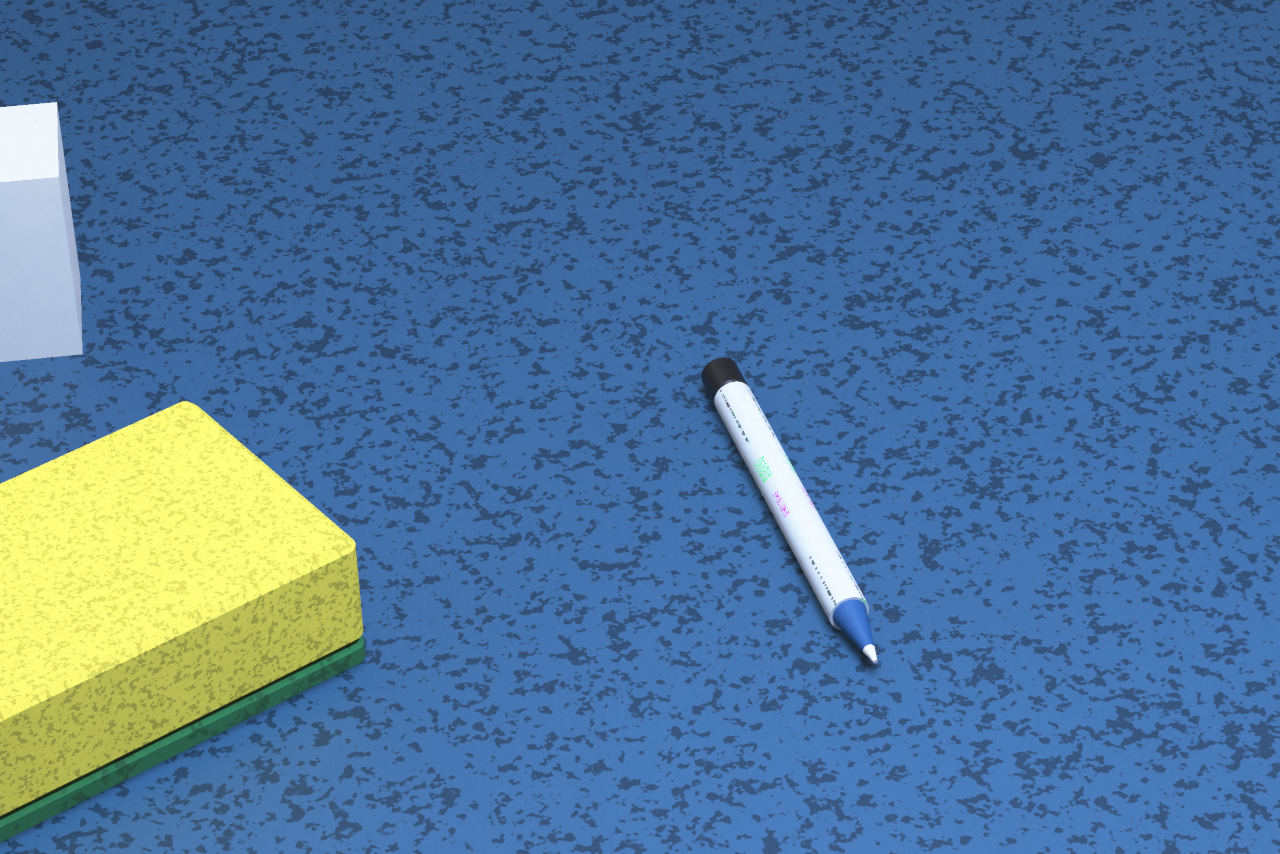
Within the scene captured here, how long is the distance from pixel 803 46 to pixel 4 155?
23.7 centimetres

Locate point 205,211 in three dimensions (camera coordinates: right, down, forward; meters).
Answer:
(-0.112, -0.055, 1.076)

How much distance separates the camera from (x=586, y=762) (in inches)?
35.56

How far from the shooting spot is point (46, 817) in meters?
0.892

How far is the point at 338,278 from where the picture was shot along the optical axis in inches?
41.36

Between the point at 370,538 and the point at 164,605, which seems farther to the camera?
the point at 370,538

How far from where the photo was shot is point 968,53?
1.126 metres

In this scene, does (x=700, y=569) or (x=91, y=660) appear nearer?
(x=91, y=660)

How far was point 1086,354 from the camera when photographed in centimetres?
101.6

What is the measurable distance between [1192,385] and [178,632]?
0.862 feet

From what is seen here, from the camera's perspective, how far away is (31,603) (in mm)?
897

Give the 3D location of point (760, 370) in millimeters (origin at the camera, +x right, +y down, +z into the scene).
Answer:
(29, -14, 1014)

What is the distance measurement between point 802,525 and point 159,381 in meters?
0.171

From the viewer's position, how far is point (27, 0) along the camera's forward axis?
3.811 feet

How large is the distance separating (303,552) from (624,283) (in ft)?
0.543

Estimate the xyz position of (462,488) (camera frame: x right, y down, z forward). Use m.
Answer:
(-0.042, 0.014, 0.981)

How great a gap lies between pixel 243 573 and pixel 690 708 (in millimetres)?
102

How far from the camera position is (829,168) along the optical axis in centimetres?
108.3

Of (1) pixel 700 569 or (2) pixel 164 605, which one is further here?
(1) pixel 700 569

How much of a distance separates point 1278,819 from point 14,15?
17.92 inches

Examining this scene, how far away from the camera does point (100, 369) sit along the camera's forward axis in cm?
102.3
